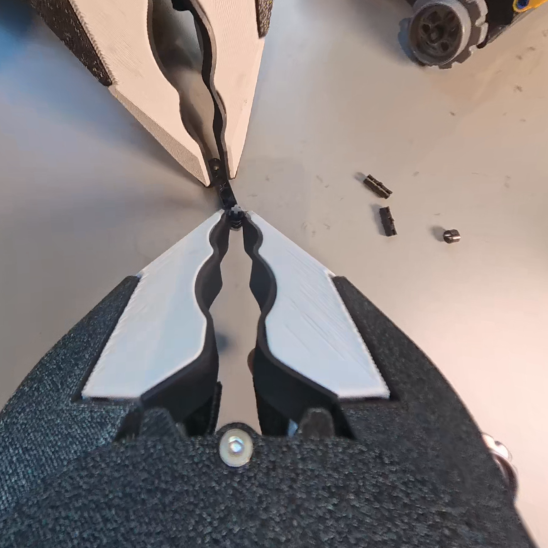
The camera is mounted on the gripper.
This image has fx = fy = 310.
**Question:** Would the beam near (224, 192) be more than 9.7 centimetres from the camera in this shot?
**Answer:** Yes.

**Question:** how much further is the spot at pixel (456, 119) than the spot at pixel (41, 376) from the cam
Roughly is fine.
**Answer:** Around 12 centimetres.

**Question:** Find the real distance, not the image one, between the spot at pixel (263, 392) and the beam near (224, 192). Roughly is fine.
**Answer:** Around 11 centimetres.

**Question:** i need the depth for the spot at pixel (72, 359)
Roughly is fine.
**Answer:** Around 7 centimetres.

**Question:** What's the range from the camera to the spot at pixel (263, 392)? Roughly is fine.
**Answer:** Around 8 centimetres.

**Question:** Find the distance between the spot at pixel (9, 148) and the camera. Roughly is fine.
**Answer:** Around 15 centimetres.

